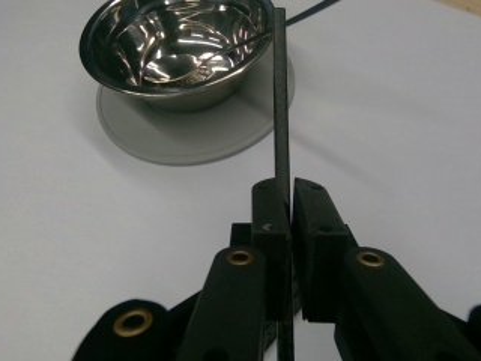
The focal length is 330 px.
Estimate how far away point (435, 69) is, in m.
0.262
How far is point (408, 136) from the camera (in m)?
0.229
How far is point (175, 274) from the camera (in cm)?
18.9
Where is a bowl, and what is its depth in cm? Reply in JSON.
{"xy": [137, 30], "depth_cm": 26.1}
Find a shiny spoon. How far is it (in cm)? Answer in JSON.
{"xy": [178, 68], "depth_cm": 26.3}
